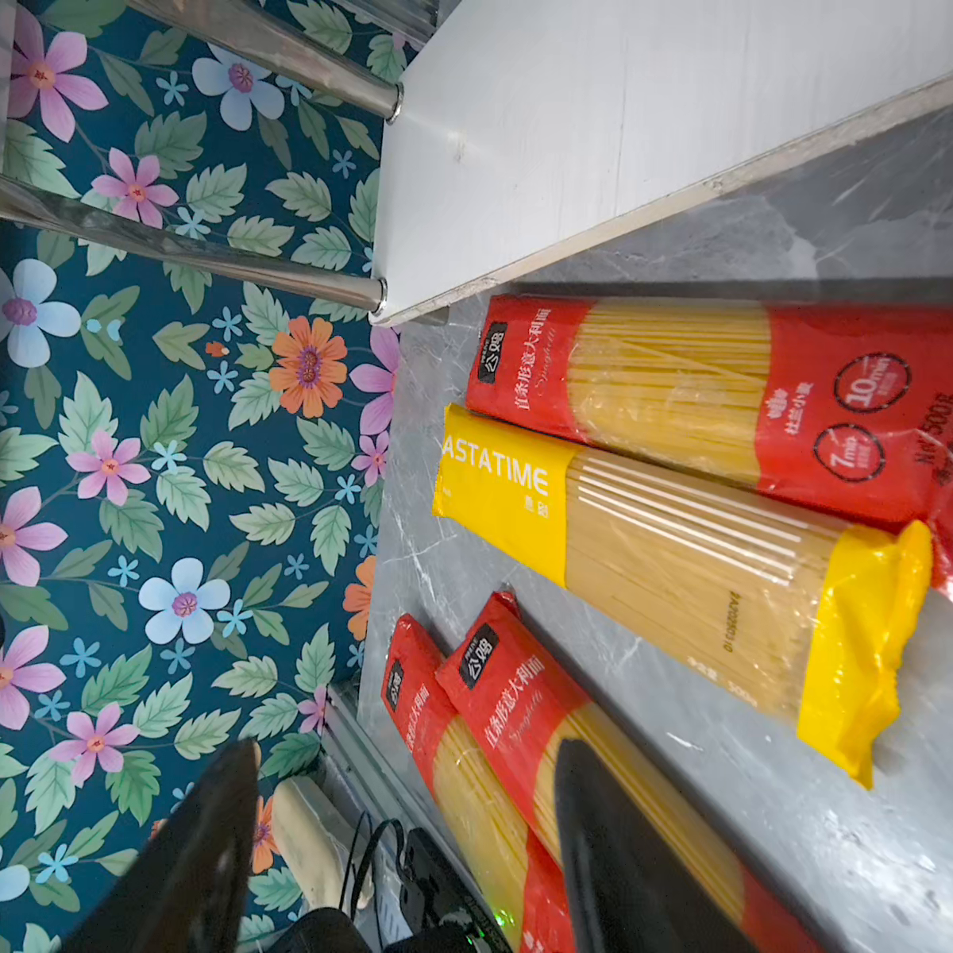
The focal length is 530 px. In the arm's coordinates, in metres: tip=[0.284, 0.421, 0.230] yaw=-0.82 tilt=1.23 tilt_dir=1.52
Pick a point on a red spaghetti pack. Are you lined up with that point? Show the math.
Red spaghetti pack: pixel (870, 411)
Going straight down, the gripper lands at: (931, 688)
Gap right in the image ≈ 0.015 m (measured in the arm's xy plane; from this camera angle, the point appears left of the landing spot)
Gap up in the image ≈ 0.087 m
Image right, in the arm's axes = (cos(yaw), sin(yaw)) = (cos(-0.82), sin(-0.82)) = (0.682, -0.731)
Image up, in the arm's axes = (-sin(yaw), cos(yaw)) = (0.731, 0.682)
Move = gap right × image right + gap up × image up = 0.015 × (0.682, -0.731) + 0.087 × (0.731, 0.682) = (0.074, 0.048) m
Goal = tip + move = (0.284, 0.421) + (0.074, 0.048) = (0.358, 0.469) m
Length of the move = √(0.074² + 0.048²) = 0.088 m
Lined up (within 0.02 m)? 0.088 ≥ 0.02, so no
